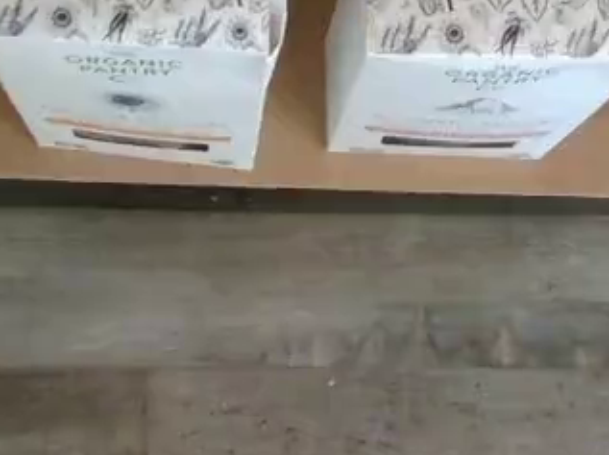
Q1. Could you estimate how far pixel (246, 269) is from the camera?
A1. 70.0 cm

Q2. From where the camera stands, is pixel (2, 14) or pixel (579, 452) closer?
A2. Pixel (2, 14)

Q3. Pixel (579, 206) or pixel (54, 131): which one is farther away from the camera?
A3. Pixel (579, 206)

